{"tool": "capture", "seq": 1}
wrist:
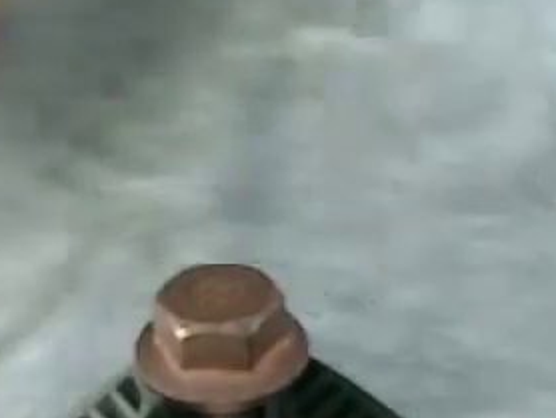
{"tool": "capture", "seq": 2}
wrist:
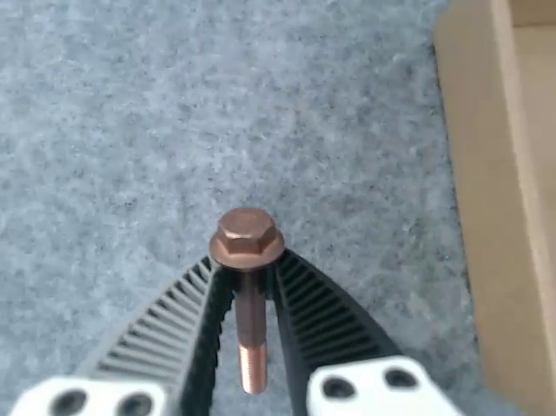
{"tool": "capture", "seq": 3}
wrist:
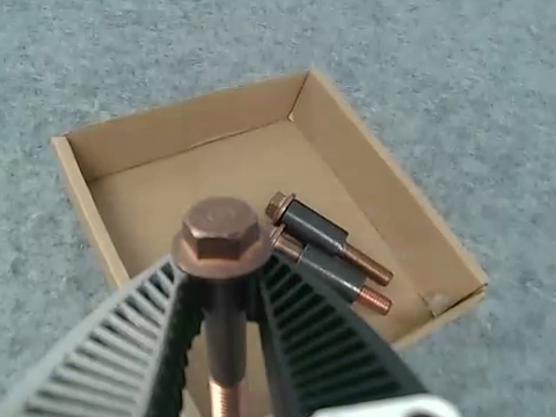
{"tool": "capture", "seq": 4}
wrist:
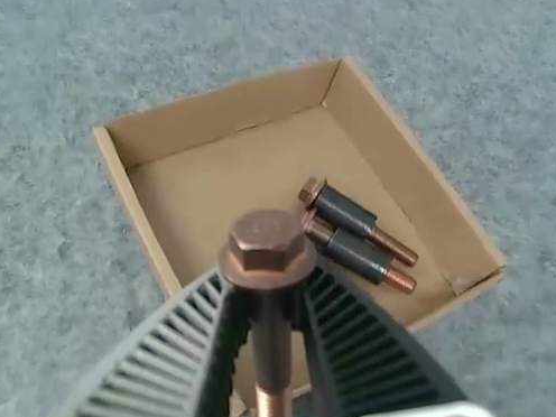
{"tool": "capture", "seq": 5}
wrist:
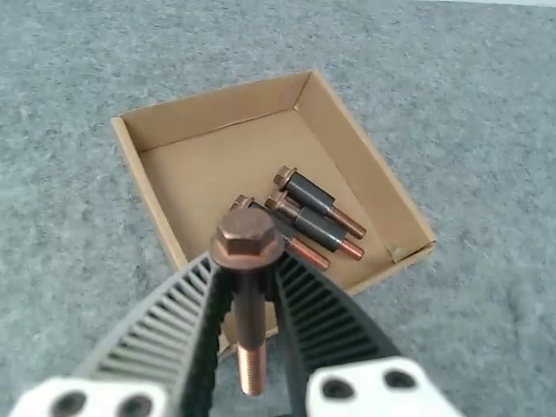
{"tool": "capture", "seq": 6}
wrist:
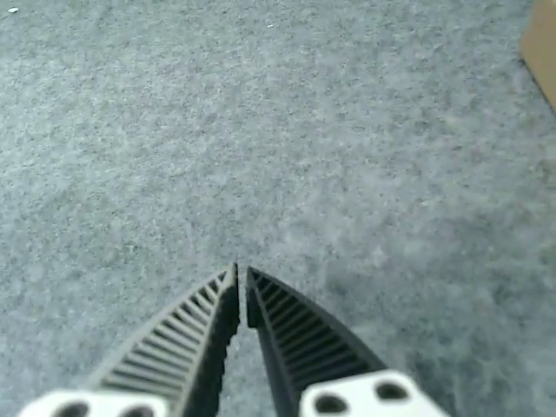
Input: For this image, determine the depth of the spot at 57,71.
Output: 31.1 cm
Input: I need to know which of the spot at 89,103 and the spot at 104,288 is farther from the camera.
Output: the spot at 89,103
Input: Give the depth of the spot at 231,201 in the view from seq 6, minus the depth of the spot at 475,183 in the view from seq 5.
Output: -12.4 cm
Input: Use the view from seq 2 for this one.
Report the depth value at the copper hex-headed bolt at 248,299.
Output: 11.8 cm
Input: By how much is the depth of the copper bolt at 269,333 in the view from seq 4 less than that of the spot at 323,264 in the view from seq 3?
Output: 14.5 cm
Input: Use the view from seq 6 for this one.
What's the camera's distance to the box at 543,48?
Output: 20.9 cm
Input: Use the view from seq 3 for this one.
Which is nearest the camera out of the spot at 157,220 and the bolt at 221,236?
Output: the bolt at 221,236
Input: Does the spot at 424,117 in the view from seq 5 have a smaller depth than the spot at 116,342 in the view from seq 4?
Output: no
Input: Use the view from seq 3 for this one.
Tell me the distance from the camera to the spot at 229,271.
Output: 10.7 cm
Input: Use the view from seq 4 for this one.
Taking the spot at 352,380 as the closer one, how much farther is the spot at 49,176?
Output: 20.2 cm
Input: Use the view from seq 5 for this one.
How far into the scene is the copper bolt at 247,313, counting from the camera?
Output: 12.0 cm
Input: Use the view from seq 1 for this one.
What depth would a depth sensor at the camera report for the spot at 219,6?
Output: 16.3 cm
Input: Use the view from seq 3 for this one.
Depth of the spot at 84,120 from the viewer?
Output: 30.9 cm
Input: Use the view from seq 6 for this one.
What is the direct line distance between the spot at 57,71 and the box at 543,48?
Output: 33.3 cm
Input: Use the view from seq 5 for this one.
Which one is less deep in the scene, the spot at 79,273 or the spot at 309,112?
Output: the spot at 79,273
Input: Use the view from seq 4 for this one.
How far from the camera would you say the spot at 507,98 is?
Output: 38.2 cm
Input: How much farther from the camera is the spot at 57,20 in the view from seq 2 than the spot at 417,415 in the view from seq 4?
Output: 9.6 cm
